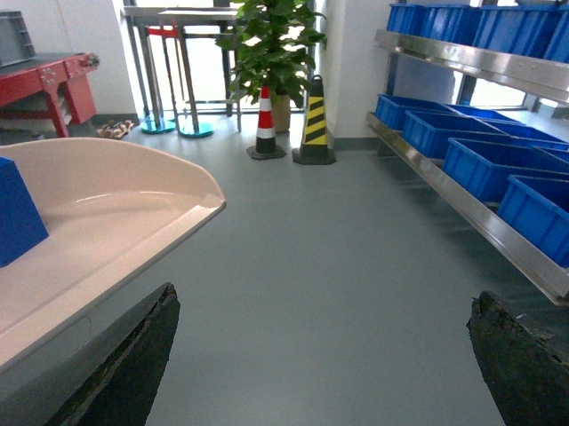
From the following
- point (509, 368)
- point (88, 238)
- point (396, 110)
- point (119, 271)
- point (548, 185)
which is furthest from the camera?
point (396, 110)

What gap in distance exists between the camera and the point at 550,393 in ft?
0.226

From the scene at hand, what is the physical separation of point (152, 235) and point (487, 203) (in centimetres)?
150.1

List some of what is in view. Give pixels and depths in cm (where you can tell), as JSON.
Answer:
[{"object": "red-white cone", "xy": [265, 124]}, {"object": "yellow-black cone", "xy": [316, 124], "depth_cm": 266.7}, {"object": "potted plant", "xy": [268, 45]}]

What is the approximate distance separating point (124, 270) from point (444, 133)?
1.903m

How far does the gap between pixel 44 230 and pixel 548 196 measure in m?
1.603

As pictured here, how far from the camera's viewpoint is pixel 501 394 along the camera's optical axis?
82mm

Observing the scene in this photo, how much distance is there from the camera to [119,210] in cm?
30.8

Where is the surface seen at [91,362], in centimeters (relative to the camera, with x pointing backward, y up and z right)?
(-6.8, -2.8, -3.9)

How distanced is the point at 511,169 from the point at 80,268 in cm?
157.0

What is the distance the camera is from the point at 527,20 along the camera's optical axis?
122.2 cm

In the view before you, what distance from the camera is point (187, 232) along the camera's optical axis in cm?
28.1

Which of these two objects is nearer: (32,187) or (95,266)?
(95,266)

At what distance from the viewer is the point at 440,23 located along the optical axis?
1.719m

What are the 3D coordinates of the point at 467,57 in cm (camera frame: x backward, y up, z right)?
(-149.7, 69.3, 74.5)

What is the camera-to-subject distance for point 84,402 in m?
0.062

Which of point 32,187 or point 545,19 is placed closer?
point 32,187

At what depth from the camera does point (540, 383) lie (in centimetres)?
7.1
